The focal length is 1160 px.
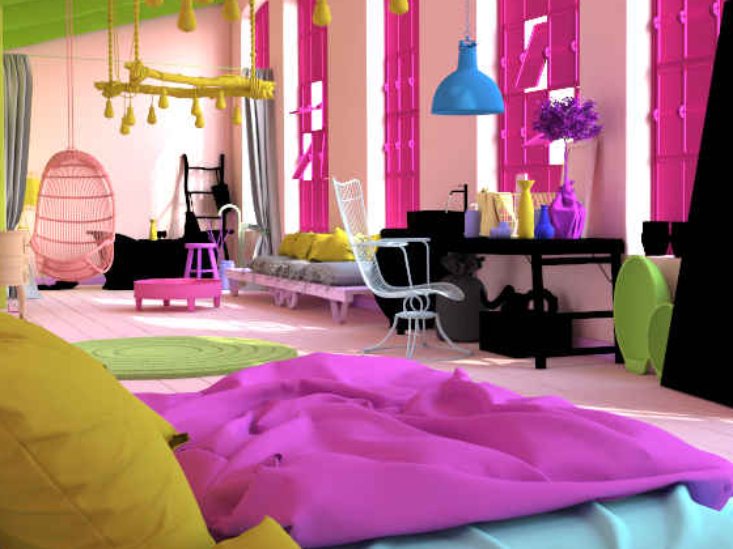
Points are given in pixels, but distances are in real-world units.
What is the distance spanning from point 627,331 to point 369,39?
5.24 meters

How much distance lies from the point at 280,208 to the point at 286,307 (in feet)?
8.55

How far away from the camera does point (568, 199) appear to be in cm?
759

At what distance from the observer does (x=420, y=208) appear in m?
10.4

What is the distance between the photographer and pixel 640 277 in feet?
23.8

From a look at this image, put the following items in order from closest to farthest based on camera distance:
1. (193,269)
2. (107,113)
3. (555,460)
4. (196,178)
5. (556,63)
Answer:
1. (555,460)
2. (556,63)
3. (107,113)
4. (193,269)
5. (196,178)

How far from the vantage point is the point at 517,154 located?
9.26m

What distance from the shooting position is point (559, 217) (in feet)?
24.8

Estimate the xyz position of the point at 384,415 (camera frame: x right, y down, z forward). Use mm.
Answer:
(52, 415, 3444)

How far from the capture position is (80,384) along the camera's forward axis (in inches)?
94.8

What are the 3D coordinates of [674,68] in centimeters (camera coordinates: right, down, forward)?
(196, -131, 738)

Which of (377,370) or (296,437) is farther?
(377,370)

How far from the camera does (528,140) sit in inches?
358

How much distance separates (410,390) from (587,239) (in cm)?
376

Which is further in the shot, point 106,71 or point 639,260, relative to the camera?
point 106,71

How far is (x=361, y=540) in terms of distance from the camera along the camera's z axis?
9.05ft

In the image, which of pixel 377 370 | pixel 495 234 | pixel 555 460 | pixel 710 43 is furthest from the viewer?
pixel 495 234

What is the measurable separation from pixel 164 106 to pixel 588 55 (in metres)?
4.35

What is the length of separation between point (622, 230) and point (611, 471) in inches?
181

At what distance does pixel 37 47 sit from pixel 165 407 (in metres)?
12.1

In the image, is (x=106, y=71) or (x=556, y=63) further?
(x=106, y=71)

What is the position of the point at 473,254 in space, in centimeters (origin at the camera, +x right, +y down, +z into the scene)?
(81, -16, 883)

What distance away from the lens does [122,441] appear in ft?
7.94
